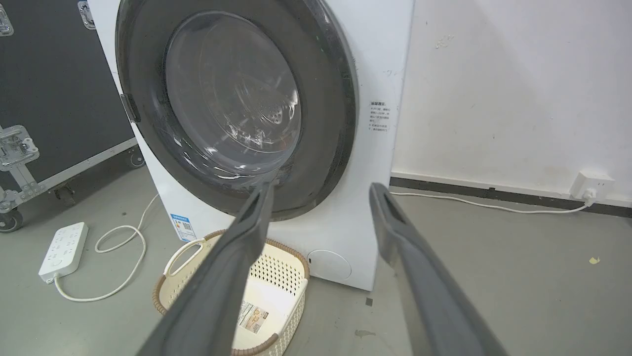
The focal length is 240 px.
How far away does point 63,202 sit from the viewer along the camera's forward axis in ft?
3.403

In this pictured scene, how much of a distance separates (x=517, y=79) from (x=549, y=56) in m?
0.096

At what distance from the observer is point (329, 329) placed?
0.557 metres

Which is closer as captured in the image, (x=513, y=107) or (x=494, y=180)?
(x=513, y=107)

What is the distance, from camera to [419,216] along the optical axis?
2.856 ft

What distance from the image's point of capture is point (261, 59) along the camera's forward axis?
41.7 cm

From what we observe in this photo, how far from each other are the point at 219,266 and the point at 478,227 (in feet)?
3.138

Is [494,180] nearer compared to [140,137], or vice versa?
[140,137]

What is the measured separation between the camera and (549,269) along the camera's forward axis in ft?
2.126

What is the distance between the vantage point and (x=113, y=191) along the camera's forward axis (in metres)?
1.108

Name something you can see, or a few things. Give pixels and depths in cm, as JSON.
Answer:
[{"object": "black wheeled case", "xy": [54, 73], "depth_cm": 84.7}]

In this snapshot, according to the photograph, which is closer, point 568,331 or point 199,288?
point 199,288

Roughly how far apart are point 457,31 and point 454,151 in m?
0.393

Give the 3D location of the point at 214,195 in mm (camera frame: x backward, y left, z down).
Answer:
(-533, 219, 44)

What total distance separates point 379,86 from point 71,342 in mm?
881

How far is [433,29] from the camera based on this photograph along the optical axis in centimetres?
72.6

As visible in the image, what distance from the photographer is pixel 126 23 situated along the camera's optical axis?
409 mm

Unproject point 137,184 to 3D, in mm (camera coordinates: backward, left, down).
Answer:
(-1152, 853, 41)
